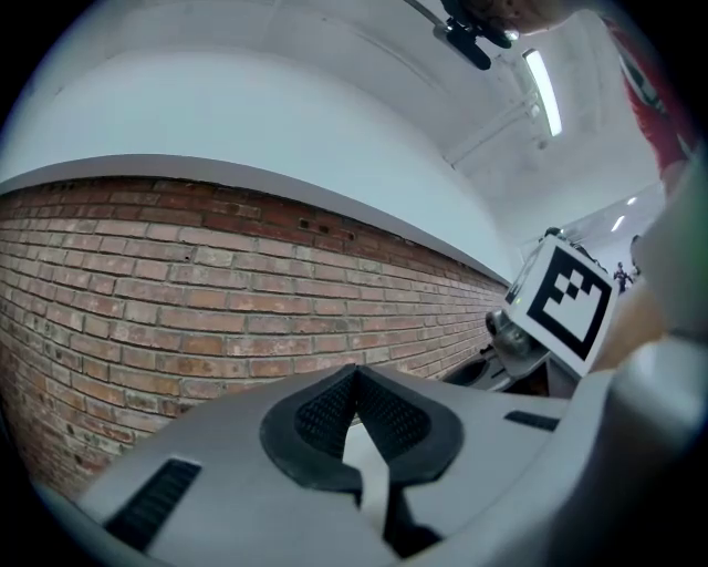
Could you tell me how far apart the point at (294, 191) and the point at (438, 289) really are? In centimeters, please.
90.6
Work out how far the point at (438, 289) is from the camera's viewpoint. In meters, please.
0.947
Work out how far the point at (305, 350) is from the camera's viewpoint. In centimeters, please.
47.1
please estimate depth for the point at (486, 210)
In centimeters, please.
213.2
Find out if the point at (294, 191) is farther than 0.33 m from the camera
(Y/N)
Y.
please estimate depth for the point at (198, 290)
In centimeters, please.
35.6
